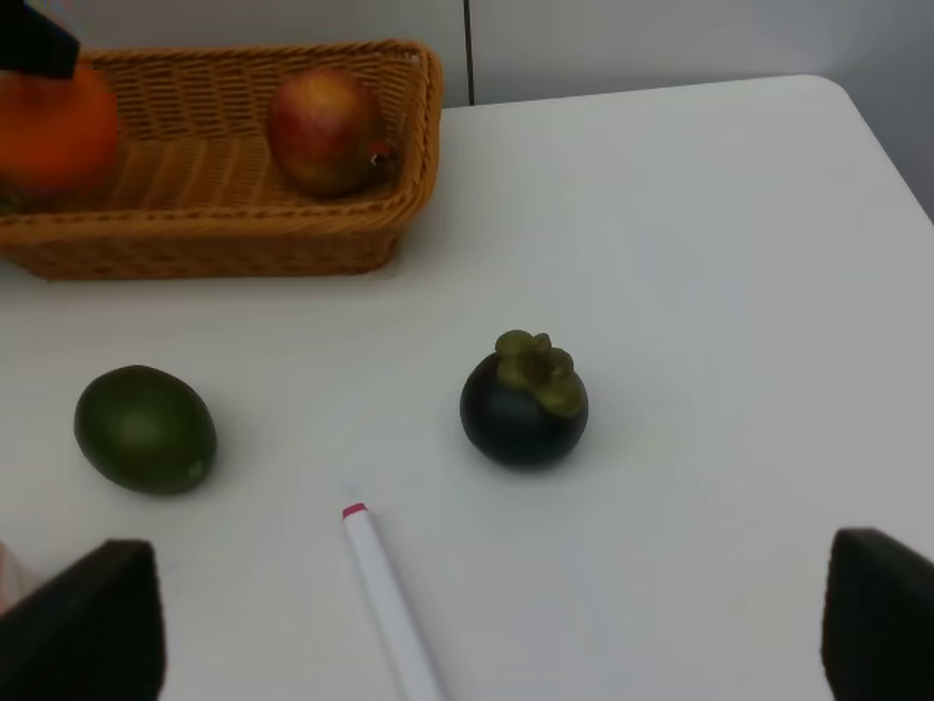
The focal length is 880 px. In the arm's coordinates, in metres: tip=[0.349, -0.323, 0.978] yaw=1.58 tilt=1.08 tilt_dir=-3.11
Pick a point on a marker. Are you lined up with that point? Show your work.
Marker: at (413, 665)
Going straight down, the gripper lands: below the image
Offset right in the image ~ -0.039 m
Offset up in the image ~ 0.079 m
Image right, in the arm's axes = (cos(yaw), sin(yaw)) = (cos(1.58), sin(1.58)) = (-0.009, 1.000)
Image up, in the arm's axes = (-sin(yaw), cos(yaw)) = (-1.000, -0.009)
Move = offset right * image right + offset up * image up = -0.039 * (-0.009, 1.000) + 0.079 * (-1.000, -0.009) = (-0.079, -0.040) m
New position = tip + move = (0.349, -0.323) + (-0.079, -0.040) = (0.270, -0.363) m
Distance to move = sqrt((-0.079)**2 + (-0.040)**2) = 0.089 m
Lined up (within 0.02 m)? 0.089 >= 0.02, so no
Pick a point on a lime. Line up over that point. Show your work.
Lime: at (143, 427)
Going straight down, the gripper lands: below the image
Offset right in the image ~ -0.162 m
Offset up in the image ~ 0.182 m
Image right, in the arm's axes = (cos(yaw), sin(yaw)) = (cos(1.58), sin(1.58)) = (-0.009, 1.000)
Image up, in the arm's axes = (-sin(yaw), cos(yaw)) = (-1.000, -0.009)
Move = offset right * image right + offset up * image up = -0.162 * (-0.009, 1.000) + 0.182 * (-1.000, -0.009) = (-0.181, -0.164) m
New position = tip + move = (0.349, -0.323) + (-0.181, -0.164) = (0.168, -0.487) m
Distance to move = sqrt((-0.181)**2 + (-0.164)**2) = 0.244 m
Lined up to begin with (within 0.02 m)? 0.244 >= 0.02, so no
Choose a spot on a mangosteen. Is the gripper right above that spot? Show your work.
Mangosteen: at (523, 397)
Going straight down, the gripper lands: below the image
Offset right in the image ~ 0.012 m
Offset up in the image ~ 0.189 m
Image right, in the arm's axes = (cos(yaw), sin(yaw)) = (cos(1.58), sin(1.58)) = (-0.009, 1.000)
Image up, in the arm's axes = (-sin(yaw), cos(yaw)) = (-1.000, -0.009)
Move = offset right * image right + offset up * image up = 0.012 * (-0.009, 1.000) + 0.189 * (-1.000, -0.009) = (-0.189, 0.010) m
New position = tip + move = (0.349, -0.323) + (-0.189, 0.010) = (0.160, -0.313) m
Distance to move = sqrt((-0.189)**2 + 0.010**2) = 0.189 m
Lined up (within 0.02 m)? 0.189 >= 0.02, so no
